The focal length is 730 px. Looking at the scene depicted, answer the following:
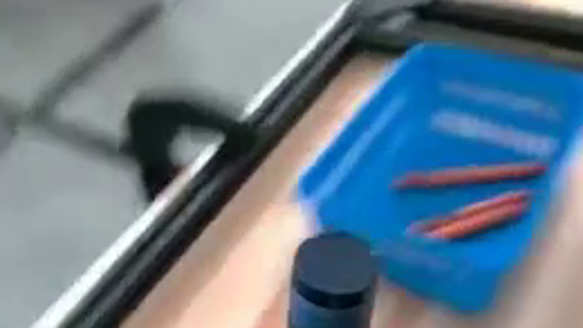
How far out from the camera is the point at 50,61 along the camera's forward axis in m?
2.384

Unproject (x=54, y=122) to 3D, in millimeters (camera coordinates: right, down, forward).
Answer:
(-699, -121, 2120)

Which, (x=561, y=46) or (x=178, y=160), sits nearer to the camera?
(x=178, y=160)

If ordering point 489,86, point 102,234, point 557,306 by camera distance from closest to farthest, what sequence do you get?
point 557,306, point 489,86, point 102,234

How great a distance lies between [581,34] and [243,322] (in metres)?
0.319

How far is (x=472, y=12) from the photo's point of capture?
56.9 centimetres

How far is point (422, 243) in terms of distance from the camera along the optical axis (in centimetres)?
35.1

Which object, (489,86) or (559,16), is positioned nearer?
(489,86)

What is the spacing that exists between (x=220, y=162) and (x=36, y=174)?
1611mm

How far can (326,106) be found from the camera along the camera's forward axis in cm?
52.6

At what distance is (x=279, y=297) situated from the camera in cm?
39.9

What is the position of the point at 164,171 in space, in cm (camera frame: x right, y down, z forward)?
(-8.9, 0.6, 50.3)

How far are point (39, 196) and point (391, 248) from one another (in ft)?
5.440

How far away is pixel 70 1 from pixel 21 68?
1.419 feet

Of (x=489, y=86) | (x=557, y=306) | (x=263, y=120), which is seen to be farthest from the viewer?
(x=263, y=120)

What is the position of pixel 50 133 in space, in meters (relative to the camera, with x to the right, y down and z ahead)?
(-0.698, -0.087, 2.073)

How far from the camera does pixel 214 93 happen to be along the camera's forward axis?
2.141 metres

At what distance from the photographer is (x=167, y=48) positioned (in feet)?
7.749

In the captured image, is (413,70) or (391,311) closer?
(391,311)

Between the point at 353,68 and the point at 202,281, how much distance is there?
0.221 metres

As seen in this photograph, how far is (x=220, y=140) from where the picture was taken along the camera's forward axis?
18.41 inches

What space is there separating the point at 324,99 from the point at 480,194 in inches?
5.51

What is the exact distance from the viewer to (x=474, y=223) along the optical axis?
1.378ft
